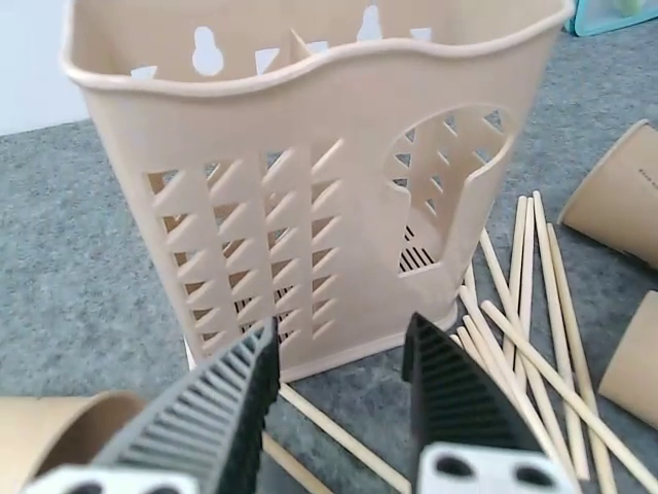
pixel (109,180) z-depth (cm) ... 34
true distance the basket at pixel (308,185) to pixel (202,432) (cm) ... 9
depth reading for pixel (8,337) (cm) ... 25
